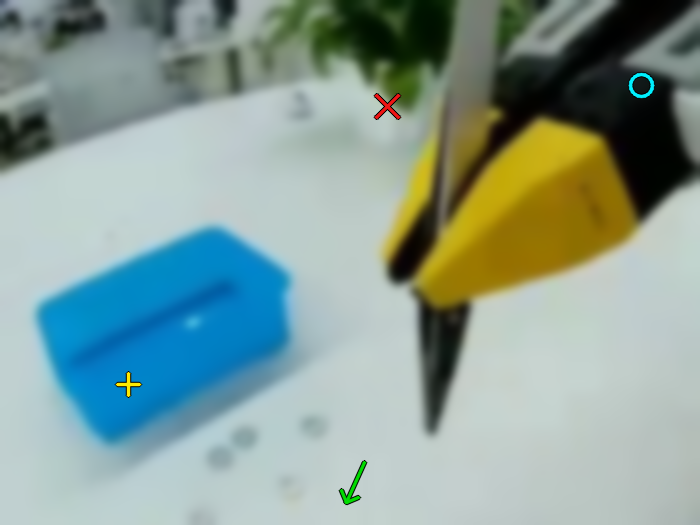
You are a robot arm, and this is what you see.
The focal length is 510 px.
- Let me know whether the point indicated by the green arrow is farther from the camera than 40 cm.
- No
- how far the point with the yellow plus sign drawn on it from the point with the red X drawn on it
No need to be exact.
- Best guess: 59 cm.
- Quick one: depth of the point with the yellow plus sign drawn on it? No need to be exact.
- I'd say 28 cm.
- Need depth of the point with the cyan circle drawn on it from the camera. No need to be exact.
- Maybe 8 cm.
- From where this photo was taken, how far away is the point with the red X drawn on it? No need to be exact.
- Approximately 75 cm.
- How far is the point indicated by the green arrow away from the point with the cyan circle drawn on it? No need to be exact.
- 24 cm or so.
